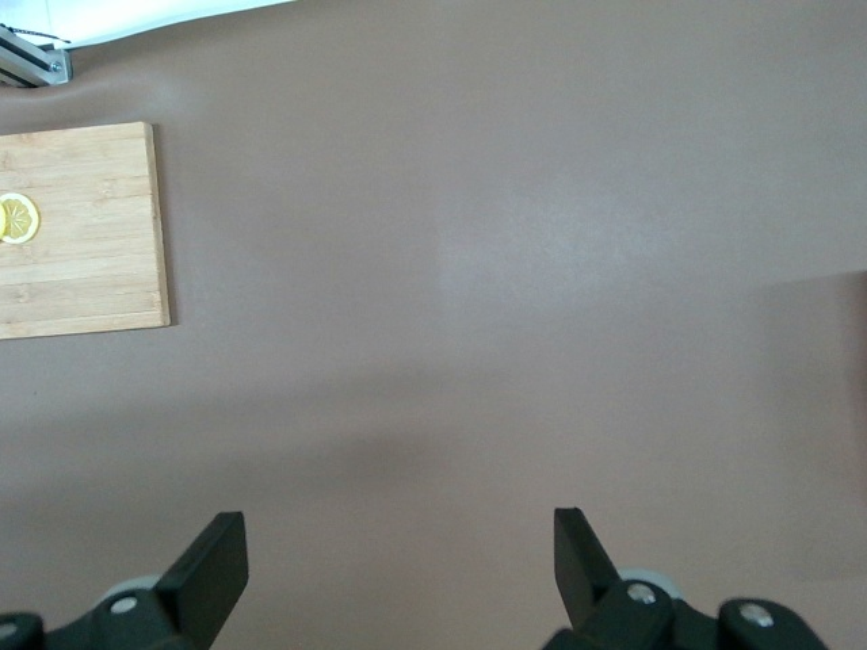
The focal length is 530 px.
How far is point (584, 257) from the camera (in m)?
0.587
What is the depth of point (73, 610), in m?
0.647
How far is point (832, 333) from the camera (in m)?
0.570
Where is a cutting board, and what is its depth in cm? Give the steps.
Pixel: (88, 274)
Endpoints: (69, 130), (85, 331)
Size in pixels = sqrt((85 - 69)^2 + (331 - 130)^2) = 202 px
True size ≈ 23.4 cm
Depth = focal length * true size / size in pixels = 530 * 23.4 / 202 = 61.4 cm
